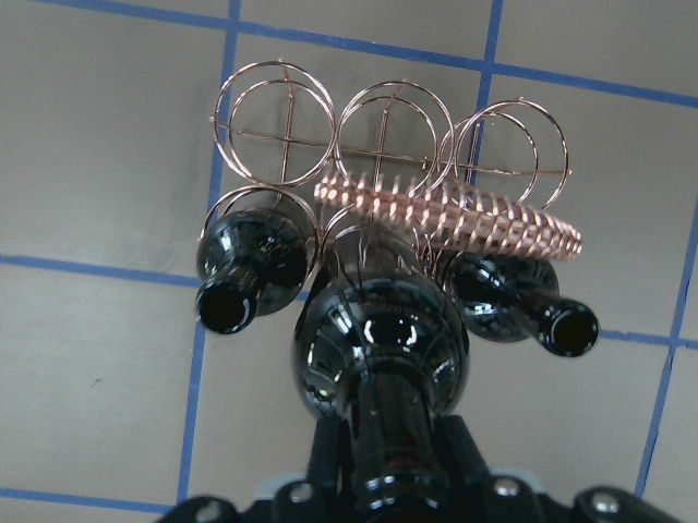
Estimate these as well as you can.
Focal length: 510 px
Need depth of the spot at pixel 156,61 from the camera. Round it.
about 46 cm
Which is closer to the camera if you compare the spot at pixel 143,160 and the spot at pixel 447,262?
the spot at pixel 447,262
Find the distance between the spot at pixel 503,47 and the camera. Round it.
about 47 cm
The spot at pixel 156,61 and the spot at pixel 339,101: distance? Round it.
about 17 cm
